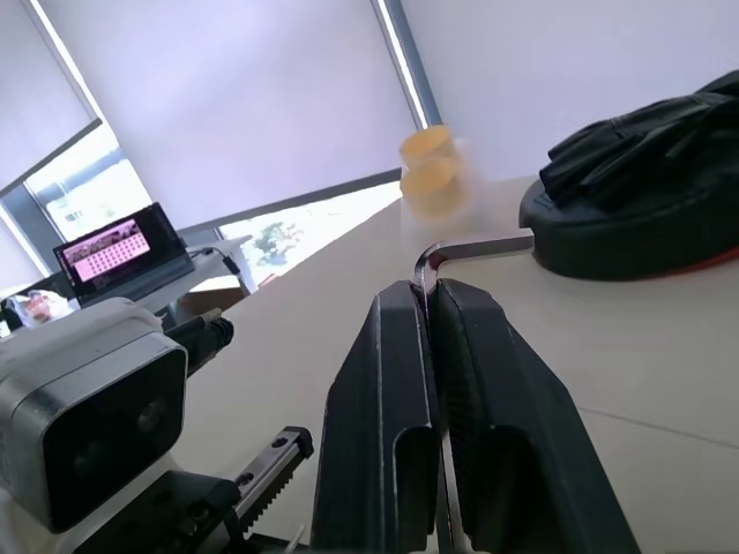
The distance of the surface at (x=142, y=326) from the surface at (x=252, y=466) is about 7 centimetres.
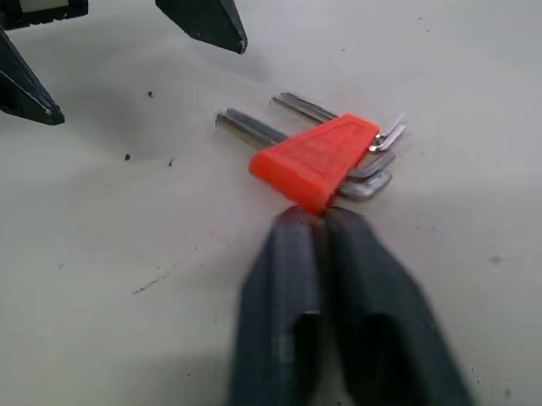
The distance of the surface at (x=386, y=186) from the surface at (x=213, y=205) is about 6 centimetres.
